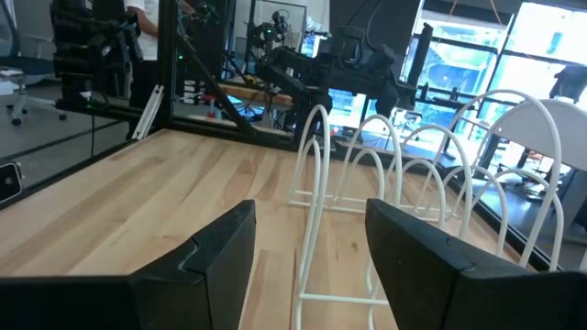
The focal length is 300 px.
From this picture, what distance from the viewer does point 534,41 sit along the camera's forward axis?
3715mm

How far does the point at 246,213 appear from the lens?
0.092m

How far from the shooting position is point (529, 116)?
14.13 inches

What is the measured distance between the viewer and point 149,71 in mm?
744

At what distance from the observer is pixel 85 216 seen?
1.187 feet

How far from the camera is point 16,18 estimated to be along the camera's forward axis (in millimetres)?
2694

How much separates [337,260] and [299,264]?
52 mm

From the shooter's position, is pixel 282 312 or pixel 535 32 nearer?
pixel 282 312

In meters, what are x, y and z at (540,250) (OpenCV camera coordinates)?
(0.381, 0.135, 0.450)

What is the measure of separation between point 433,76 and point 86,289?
15.346ft

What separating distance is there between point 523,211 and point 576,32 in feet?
8.385

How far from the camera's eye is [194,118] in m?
0.798

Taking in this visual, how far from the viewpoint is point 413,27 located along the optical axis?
3719 mm

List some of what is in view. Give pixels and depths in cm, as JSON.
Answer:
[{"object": "rack", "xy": [368, 183], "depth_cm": 63.5}]

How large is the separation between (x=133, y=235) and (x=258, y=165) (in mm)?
307

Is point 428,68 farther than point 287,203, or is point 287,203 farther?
point 428,68

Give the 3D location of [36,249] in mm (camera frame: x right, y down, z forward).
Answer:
(-259, 89, 299)
